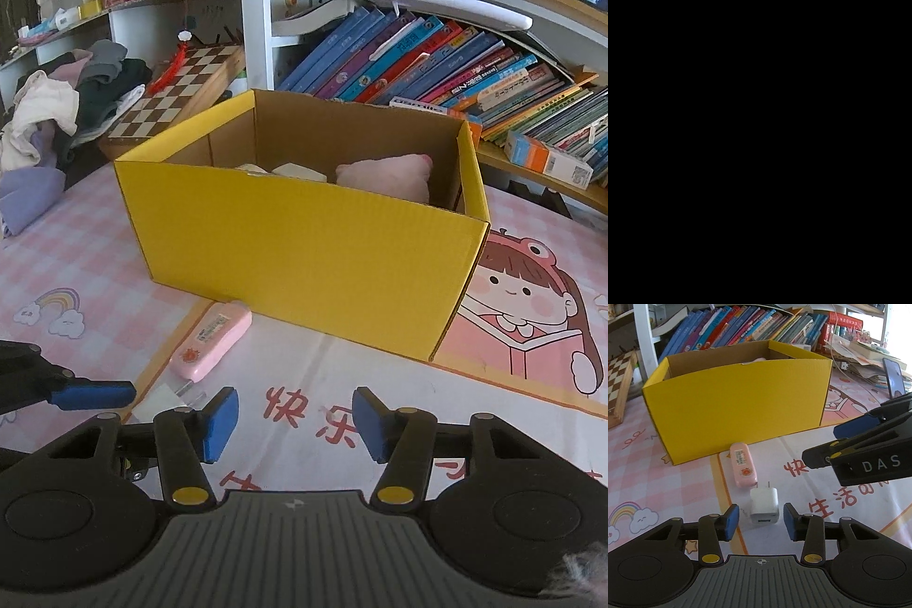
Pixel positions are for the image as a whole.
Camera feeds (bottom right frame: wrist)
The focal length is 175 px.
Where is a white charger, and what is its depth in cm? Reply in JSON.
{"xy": [764, 506], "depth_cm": 15.8}
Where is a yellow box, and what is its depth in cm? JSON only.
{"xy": [736, 407], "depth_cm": 19.8}
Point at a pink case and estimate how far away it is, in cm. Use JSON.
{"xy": [743, 465], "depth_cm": 19.9}
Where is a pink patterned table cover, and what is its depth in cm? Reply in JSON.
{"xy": [645, 472], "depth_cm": 21.5}
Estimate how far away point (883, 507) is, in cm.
17.6
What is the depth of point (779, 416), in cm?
23.4
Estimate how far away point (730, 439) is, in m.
0.230
